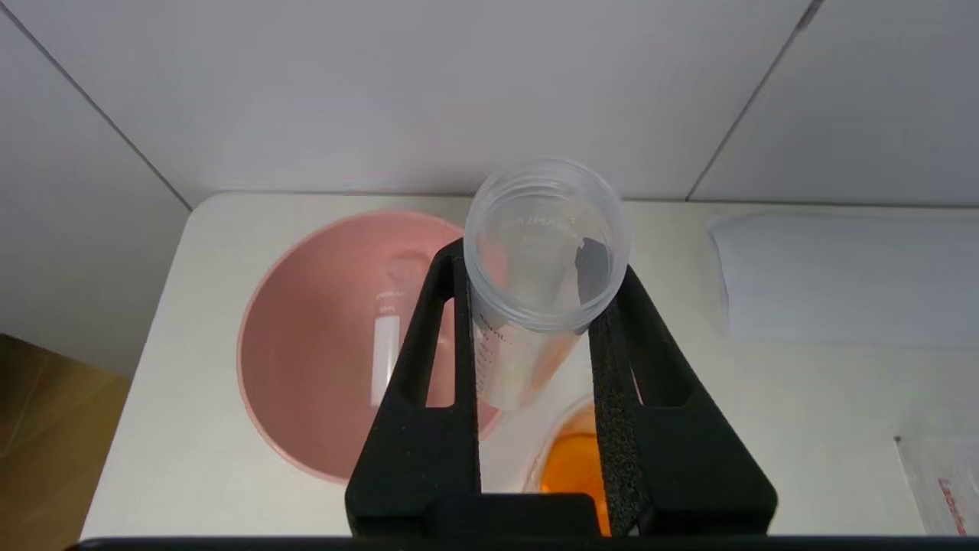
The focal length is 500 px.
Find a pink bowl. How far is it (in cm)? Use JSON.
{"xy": [307, 322], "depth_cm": 30.5}
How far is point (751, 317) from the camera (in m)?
0.343
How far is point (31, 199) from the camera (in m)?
0.384
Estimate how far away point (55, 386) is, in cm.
111.7
